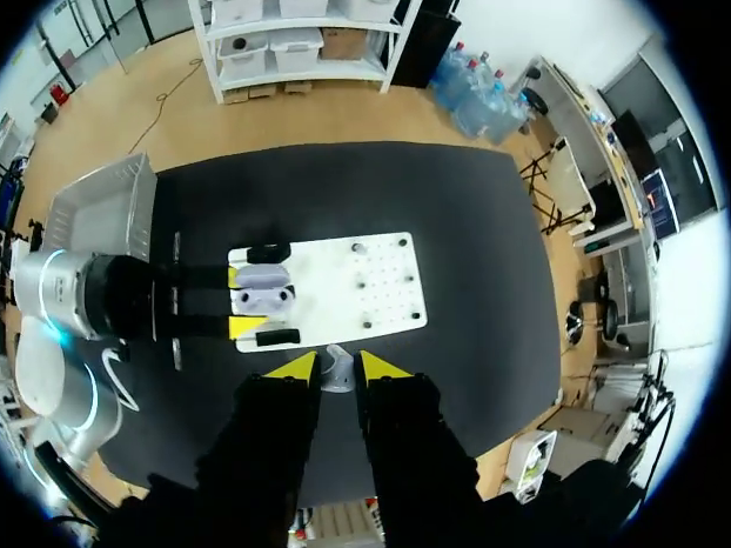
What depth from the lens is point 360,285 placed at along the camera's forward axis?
375 mm

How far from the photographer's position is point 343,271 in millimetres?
374

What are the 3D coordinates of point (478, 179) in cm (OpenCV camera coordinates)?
(25.2, -20.4, 47.8)

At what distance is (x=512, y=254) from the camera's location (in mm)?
463

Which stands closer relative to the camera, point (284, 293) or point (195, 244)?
point (284, 293)

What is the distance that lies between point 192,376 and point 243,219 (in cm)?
27.2

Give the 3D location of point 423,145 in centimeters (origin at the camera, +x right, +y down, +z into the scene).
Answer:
(12.6, -26.7, 46.1)

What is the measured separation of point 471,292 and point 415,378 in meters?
0.38

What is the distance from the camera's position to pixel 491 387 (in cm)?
40.3

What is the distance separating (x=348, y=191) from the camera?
0.41 metres

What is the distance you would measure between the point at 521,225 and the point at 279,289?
1.753 ft

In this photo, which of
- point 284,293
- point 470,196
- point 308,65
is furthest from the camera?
point 308,65

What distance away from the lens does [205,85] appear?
1150 mm

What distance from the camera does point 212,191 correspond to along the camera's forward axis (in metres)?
0.35

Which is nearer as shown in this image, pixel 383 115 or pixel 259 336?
pixel 259 336

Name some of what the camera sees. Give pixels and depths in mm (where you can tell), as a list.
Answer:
- case (268, 295): 197 mm
- small whitish earbud (334, 373)

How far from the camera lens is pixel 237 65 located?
90.7 cm

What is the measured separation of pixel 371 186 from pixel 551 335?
534mm
